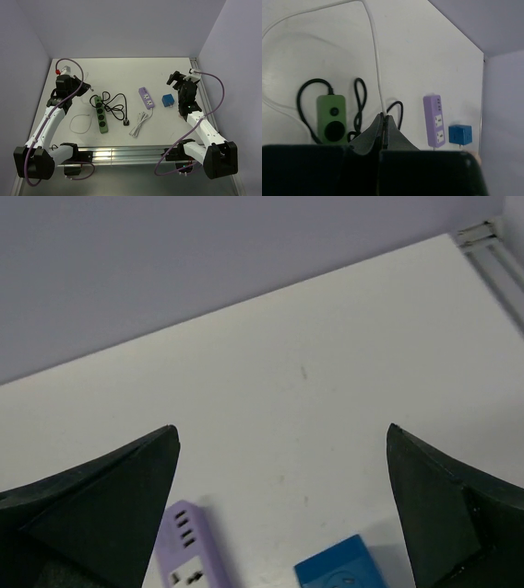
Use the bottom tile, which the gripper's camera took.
Prompt: Find: distance between gripper tips and the plug at column 346, row 581. Round it. Spell it out.
Response: seventeen centimetres

Prompt: Find: distance between gripper tips and the purple strip at column 192, row 576. Round it. Spell it out.
Response: twenty-five centimetres

